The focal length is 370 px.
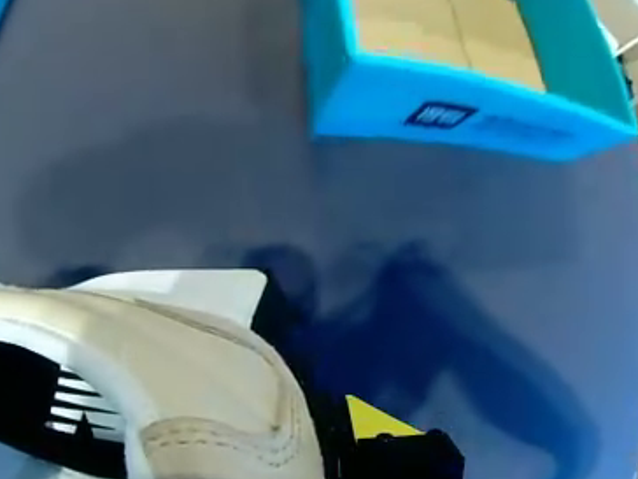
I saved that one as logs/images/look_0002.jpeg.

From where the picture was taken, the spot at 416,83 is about 25 centimeters away.
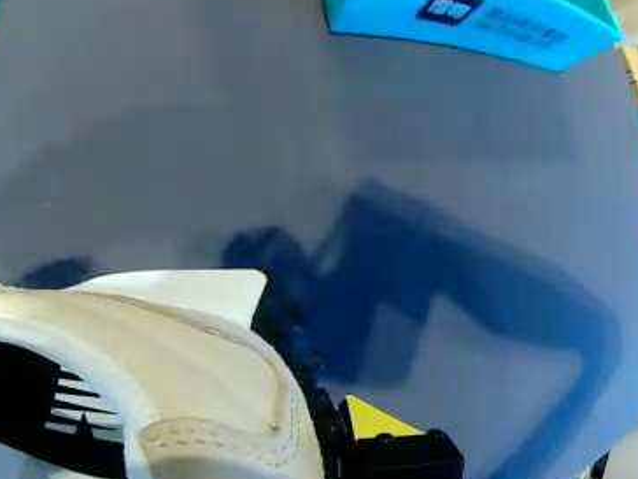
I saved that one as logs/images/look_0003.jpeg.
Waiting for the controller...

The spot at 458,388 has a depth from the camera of 35 centimeters.
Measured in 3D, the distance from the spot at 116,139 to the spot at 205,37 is 13 centimeters.
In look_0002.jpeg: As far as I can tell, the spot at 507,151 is 40 centimeters from the camera.
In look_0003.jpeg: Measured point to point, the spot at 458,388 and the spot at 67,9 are 59 centimeters apart.
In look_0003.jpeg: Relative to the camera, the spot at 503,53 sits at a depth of 39 centimeters.
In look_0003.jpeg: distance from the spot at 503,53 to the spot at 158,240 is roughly 46 centimeters
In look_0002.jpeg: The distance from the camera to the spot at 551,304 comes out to 40 centimeters.
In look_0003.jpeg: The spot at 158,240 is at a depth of 29 centimeters.
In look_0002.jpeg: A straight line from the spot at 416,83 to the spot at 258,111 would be 16 centimeters long.
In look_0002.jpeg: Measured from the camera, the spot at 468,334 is 37 centimeters away.
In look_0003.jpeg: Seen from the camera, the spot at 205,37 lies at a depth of 31 centimeters.
